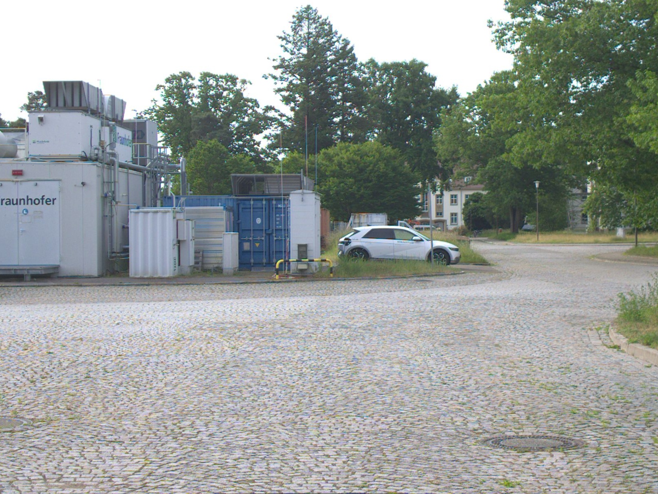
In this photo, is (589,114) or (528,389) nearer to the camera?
(528,389)

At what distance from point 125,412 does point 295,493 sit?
4106 mm

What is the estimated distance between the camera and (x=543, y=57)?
208 feet

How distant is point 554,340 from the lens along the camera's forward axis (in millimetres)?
21155

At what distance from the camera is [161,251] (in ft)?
140

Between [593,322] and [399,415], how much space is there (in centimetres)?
1414

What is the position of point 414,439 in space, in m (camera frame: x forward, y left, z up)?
(10.63, -0.64, -1.44)

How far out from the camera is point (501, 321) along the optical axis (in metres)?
24.7

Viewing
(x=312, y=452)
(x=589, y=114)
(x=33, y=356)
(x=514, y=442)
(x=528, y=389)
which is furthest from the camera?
(x=589, y=114)

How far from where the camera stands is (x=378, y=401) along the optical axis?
12850mm

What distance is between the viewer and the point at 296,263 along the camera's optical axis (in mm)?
48301

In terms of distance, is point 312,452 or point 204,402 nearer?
point 312,452

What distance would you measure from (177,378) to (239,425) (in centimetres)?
346

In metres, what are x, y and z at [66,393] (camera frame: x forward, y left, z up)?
(13.40, 2.51, -1.38)

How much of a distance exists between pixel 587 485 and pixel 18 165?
118 feet

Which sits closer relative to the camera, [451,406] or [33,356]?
[451,406]

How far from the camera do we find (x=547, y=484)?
891 cm

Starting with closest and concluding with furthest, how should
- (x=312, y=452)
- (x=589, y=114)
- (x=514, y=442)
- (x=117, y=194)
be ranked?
(x=312, y=452), (x=514, y=442), (x=117, y=194), (x=589, y=114)

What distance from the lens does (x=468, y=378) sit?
14.8m

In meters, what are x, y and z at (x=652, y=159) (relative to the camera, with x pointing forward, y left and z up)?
(65.75, -15.04, 4.03)

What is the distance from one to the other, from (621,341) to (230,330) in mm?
5922

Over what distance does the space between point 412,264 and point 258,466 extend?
3868 cm

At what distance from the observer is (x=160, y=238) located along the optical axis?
140 feet
